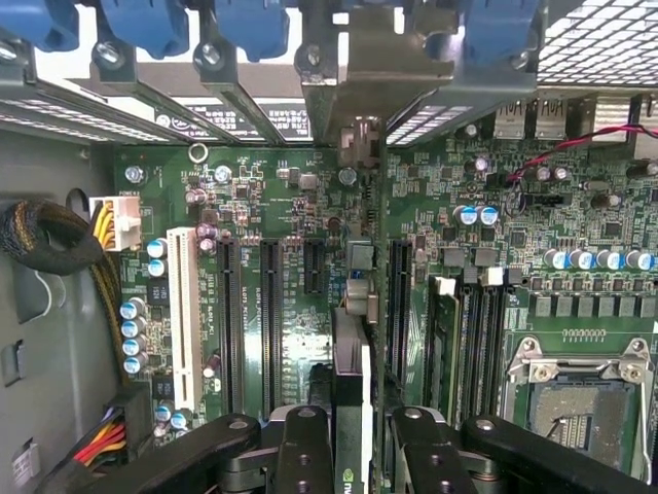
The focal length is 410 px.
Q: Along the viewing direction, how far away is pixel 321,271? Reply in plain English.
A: Somewhere near 0.194 metres.
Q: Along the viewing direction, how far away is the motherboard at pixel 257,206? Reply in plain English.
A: Somewhere near 0.192 metres.
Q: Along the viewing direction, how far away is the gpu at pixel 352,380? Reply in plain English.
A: Somewhere near 0.119 metres.
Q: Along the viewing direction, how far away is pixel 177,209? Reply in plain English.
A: Somewhere near 0.192 metres.
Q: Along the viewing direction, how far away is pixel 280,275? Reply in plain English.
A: Somewhere near 0.196 metres.
